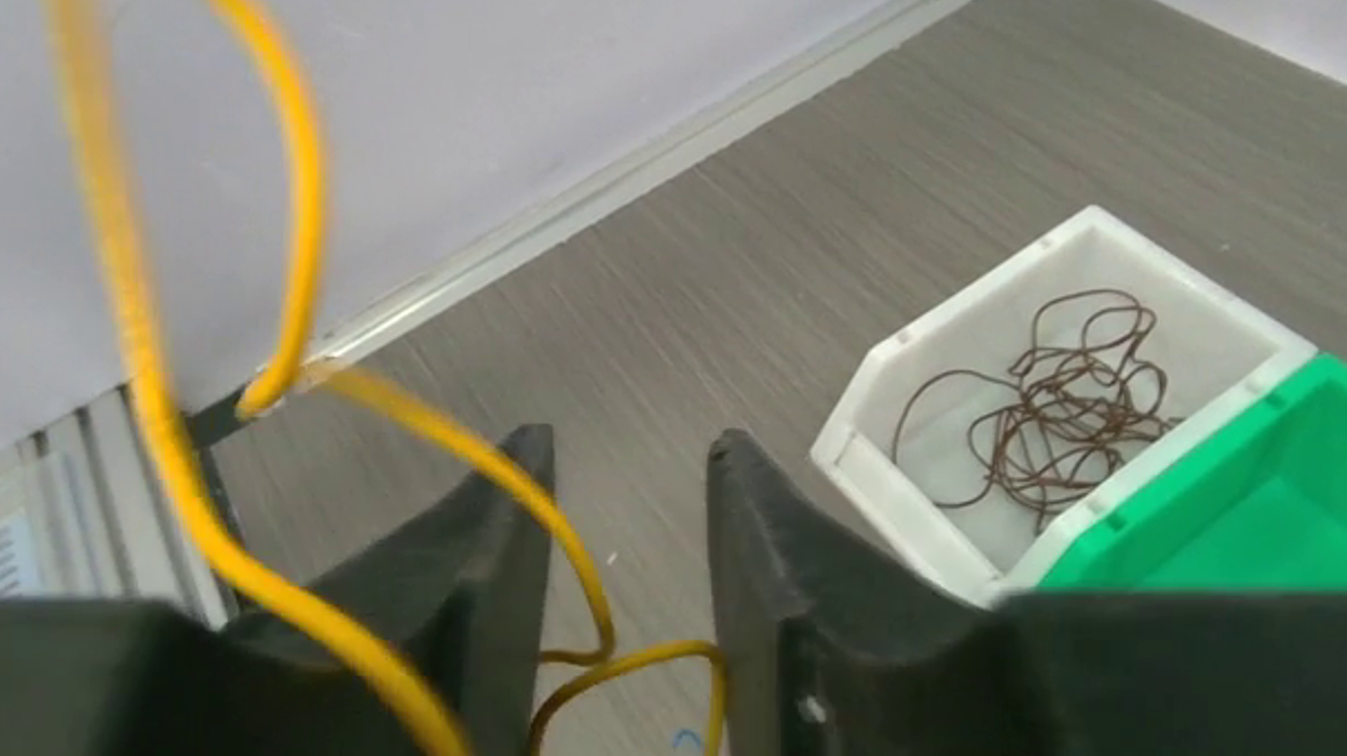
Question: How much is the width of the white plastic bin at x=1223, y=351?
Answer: 120 millimeters

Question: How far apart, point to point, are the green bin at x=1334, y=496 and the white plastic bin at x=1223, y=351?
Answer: 79 millimeters

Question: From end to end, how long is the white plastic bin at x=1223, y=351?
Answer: 185 millimeters

